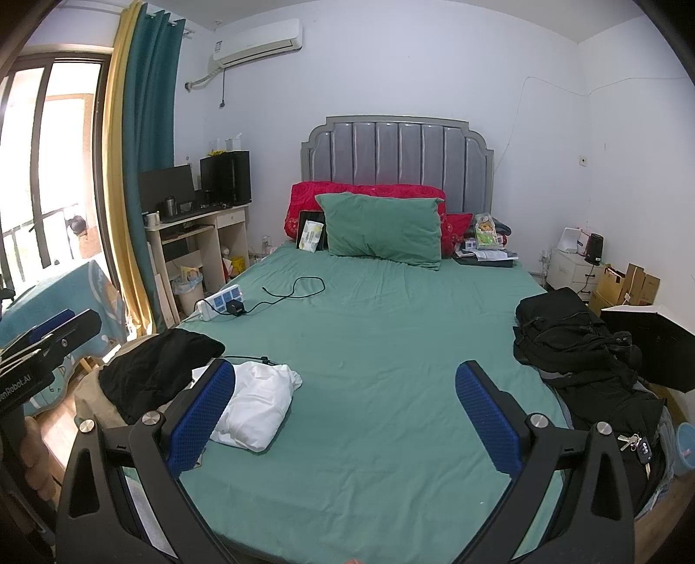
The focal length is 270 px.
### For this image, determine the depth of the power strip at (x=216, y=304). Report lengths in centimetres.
86.3

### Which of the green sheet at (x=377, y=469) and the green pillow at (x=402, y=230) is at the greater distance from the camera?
green pillow

